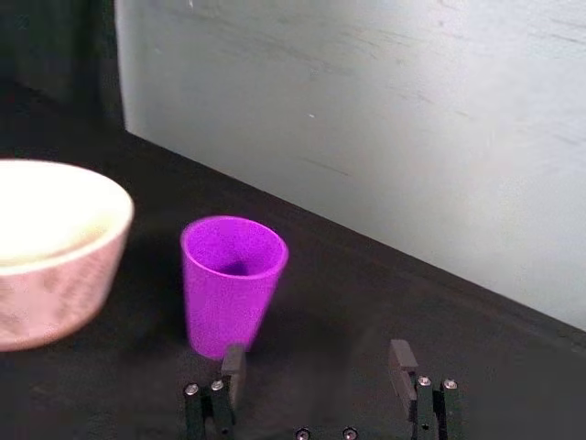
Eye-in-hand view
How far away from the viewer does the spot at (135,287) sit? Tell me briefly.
Relative to the camera, the spot at (135,287) sits at a depth of 29.1 centimeters.

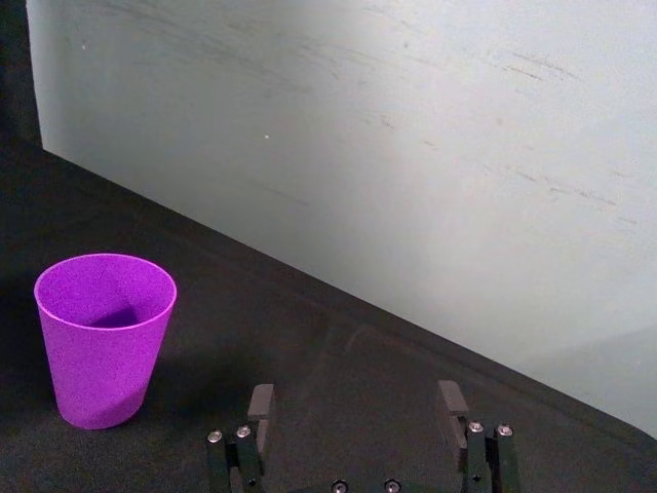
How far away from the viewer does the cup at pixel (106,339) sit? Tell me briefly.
Relative to the camera, the cup at pixel (106,339) sits at a depth of 17.7 centimeters.

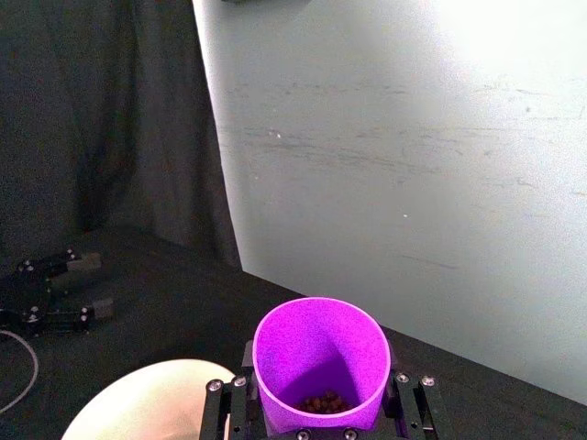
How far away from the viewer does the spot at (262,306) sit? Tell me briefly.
Relative to the camera, the spot at (262,306) sits at a depth of 52.6 centimeters.

